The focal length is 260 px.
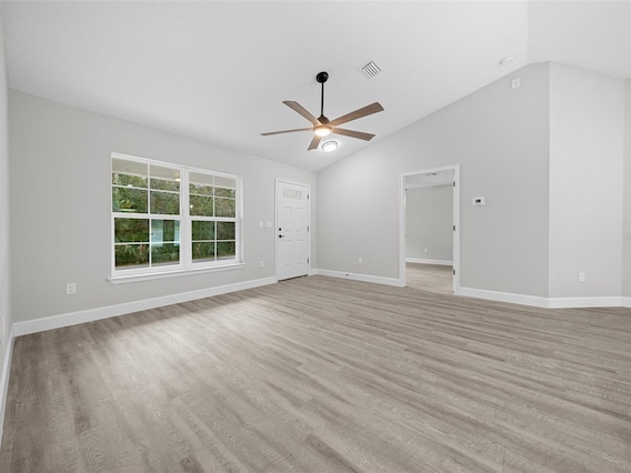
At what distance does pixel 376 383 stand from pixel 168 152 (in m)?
4.02

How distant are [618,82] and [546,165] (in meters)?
1.58

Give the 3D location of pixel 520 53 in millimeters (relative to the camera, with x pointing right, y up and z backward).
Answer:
(2783, 2493, -3683)

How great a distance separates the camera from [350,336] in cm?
275

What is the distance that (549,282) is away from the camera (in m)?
3.85

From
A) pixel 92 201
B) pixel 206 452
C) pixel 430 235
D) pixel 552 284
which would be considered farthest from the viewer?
pixel 430 235

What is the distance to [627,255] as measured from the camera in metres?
3.90

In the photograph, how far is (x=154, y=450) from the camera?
4.32 ft

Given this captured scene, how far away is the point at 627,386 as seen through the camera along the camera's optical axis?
1938 millimetres

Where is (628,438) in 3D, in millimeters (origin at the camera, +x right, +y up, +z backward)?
(1676, -1084, -1471)

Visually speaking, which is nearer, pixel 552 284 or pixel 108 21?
pixel 108 21

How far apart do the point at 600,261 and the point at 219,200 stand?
5.96m

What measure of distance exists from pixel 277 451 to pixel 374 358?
1.21m

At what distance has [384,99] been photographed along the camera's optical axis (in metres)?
4.15

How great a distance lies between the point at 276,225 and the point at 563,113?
4.94 metres

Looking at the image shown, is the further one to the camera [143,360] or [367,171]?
[367,171]

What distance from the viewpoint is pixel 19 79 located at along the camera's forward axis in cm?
253

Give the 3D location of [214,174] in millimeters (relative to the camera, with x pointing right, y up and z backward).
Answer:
(-1767, 1075, -4534)

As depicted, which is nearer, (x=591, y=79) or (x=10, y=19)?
(x=10, y=19)

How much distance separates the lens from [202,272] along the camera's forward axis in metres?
4.23

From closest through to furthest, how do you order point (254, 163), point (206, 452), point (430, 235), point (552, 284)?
point (206, 452) < point (552, 284) < point (254, 163) < point (430, 235)

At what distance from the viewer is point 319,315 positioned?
344 centimetres

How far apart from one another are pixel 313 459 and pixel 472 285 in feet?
13.5
